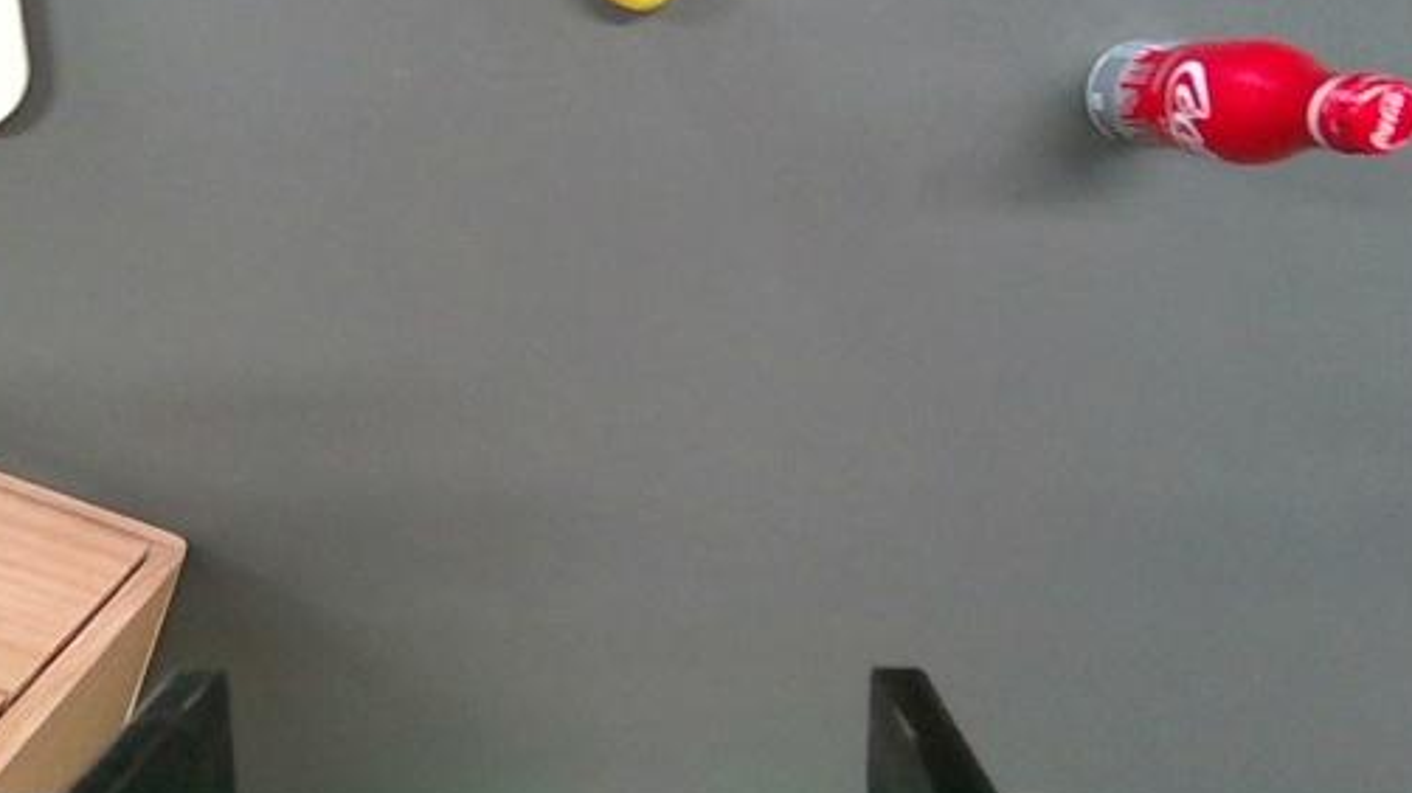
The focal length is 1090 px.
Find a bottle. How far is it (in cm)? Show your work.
Location: (1253, 102)
Edges: (1254, 40), (1254, 161)
Span in the image = 161 − 40 = 121 px
Physical span ≈ 5.0 cm
Distance from the camera = focal length × physical span ÷ span in the image = 1090 × 5.0 ÷ 121 = 45.0 cm
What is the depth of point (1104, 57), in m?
0.54
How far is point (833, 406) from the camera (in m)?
0.58
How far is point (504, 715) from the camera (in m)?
0.62
